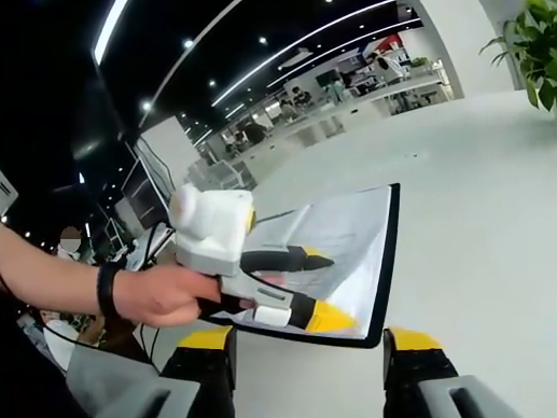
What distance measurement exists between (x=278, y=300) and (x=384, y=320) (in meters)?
0.109

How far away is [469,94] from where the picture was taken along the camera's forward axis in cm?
160.6

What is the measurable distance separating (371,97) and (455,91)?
1148 millimetres

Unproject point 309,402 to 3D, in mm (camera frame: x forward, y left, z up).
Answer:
(153, -24, -178)

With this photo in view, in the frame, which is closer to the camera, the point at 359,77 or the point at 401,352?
the point at 401,352

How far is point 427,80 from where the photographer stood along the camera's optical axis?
1832mm

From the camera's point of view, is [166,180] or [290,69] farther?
[290,69]

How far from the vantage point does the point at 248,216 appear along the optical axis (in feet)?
0.653

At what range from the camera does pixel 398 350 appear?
0.218 feet

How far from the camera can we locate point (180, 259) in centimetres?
19.6

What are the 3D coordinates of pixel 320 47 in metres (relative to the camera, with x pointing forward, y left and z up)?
(4.560, -0.886, 4.045)

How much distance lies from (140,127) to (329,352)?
17.161 ft

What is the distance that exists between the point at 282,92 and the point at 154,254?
214.76 inches

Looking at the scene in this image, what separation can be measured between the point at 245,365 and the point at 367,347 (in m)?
0.155

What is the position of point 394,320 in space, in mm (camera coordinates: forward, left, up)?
(182, -112, -108)

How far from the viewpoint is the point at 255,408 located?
0.170 meters

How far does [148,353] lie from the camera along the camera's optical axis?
0.371 m

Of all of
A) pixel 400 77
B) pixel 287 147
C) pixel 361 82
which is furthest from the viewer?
pixel 361 82

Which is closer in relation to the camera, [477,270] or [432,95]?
[477,270]

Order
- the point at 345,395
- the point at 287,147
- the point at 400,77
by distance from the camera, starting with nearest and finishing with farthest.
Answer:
1. the point at 345,395
2. the point at 287,147
3. the point at 400,77

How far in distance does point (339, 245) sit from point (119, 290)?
29.9 cm

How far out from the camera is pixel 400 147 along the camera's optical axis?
0.546 m

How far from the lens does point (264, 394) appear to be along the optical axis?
0.183m
